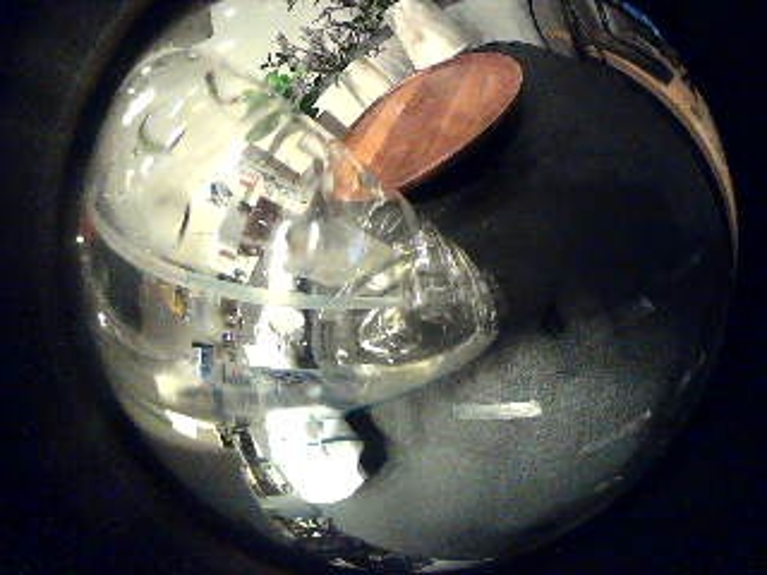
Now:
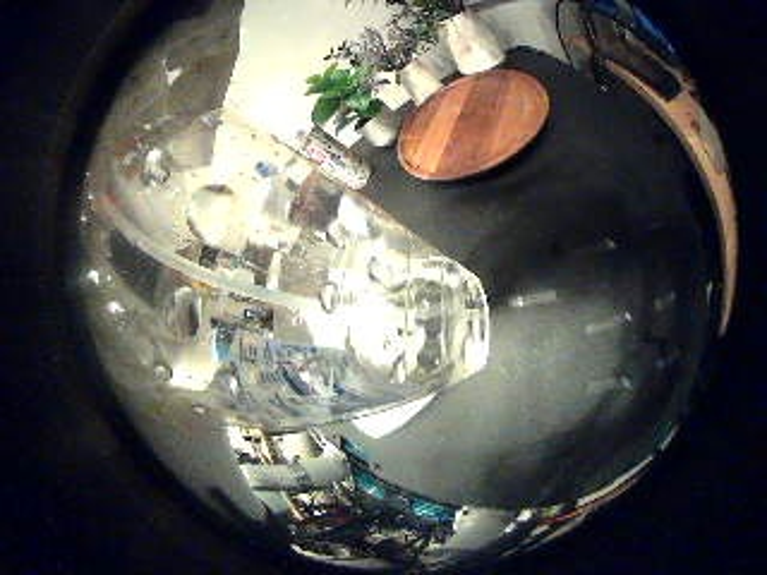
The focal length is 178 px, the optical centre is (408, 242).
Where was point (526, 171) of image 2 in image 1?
[495, 180]
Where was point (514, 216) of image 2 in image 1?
[473, 260]
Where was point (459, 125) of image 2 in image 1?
[398, 125]
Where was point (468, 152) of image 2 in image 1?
[401, 157]
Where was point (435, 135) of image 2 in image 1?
[369, 142]
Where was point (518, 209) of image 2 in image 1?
[482, 247]
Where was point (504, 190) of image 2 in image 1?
[459, 214]
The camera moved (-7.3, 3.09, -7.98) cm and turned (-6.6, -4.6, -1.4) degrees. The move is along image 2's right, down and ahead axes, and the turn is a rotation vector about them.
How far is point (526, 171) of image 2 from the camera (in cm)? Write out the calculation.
Match in image 1: (495, 180)
Lens distortion: too large to triangulate
Depth ≈ 19.4 cm
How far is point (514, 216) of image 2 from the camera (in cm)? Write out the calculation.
Match in image 1: (473, 260)
Lens distortion: too large to triangulate
Depth ≈ 19.1 cm
